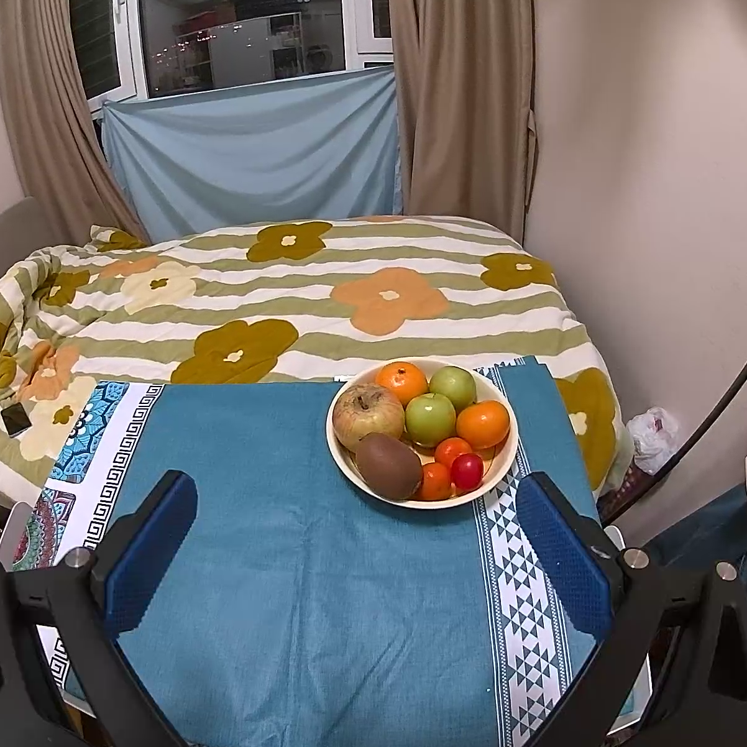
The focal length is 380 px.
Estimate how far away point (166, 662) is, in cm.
23.3
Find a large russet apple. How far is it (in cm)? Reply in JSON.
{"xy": [368, 417], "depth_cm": 35.5}
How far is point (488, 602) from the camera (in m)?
0.274
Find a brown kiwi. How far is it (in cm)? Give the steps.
Position in the image: (388, 466)
Opposite edges: (356, 446), (417, 487)
Size in pixels = √((417 - 356)² + (487 - 446)²) = 73 px
Actual size ≈ 6.5 cm
Depth = focal length · actual size / size in pixels = 380 · 6.5 / 73 = 33.8 cm
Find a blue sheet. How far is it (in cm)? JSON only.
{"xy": [253, 161], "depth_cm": 140.6}
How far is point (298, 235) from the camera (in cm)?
122.4
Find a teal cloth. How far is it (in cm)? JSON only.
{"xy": [291, 596], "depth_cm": 29.0}
